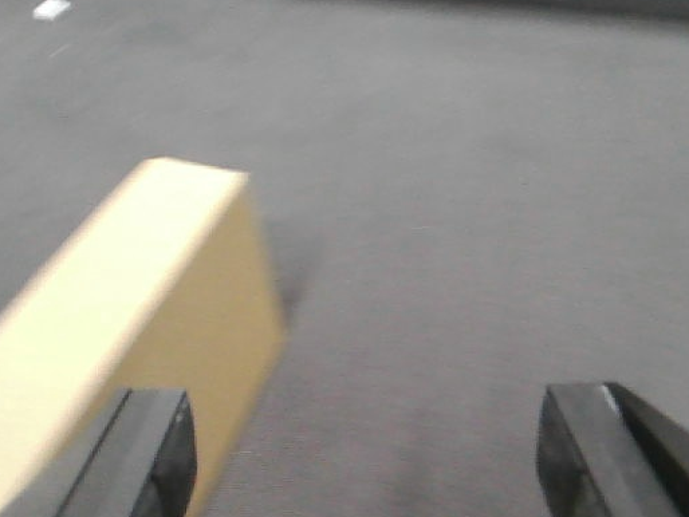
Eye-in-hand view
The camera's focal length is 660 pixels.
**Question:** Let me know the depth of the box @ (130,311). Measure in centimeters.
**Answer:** I'd say 29.4cm.

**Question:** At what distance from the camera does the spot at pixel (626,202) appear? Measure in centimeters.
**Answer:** About 55.9cm from the camera.

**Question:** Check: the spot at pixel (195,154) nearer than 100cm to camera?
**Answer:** yes

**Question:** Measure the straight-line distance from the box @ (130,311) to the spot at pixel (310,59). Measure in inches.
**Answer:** ~21.7in

